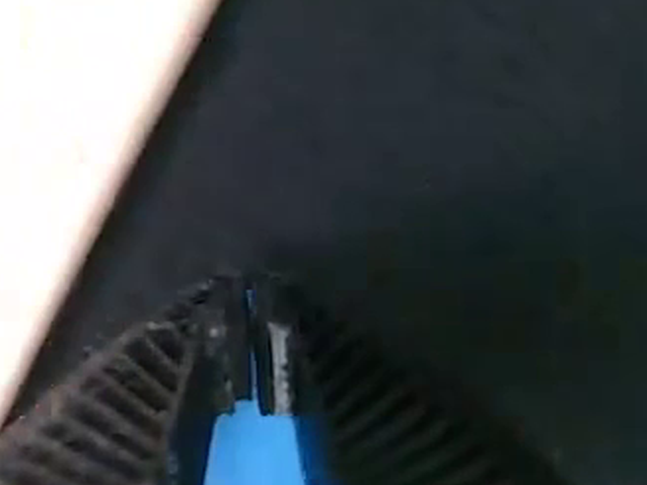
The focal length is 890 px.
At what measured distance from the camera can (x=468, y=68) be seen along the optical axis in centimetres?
11.4

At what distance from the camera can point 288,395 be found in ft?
0.39

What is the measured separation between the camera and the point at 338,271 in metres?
0.13

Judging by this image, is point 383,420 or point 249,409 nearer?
point 383,420

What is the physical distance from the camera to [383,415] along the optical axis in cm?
10.3

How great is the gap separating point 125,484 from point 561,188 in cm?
6.8

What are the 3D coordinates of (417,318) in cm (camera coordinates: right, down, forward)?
(1.4, 1.1, 13.0)

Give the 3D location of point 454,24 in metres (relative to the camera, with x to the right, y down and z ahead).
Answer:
(0.017, -0.028, 0.112)

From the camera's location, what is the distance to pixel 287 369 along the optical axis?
0.389ft

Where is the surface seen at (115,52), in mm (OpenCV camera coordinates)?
(-27, -24, 113)

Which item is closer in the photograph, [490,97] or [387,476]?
[387,476]

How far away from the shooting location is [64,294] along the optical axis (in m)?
0.13

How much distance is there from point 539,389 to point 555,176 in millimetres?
34

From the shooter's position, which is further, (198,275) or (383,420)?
(198,275)

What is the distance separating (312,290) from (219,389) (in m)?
0.02

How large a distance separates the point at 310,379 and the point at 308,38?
1.69 inches

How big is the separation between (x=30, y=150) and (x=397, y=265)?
52 millimetres

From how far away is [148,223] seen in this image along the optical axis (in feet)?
0.40

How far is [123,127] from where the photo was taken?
0.12 m

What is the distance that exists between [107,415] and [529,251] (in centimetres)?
6.1

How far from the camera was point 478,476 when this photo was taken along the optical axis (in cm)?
9.4
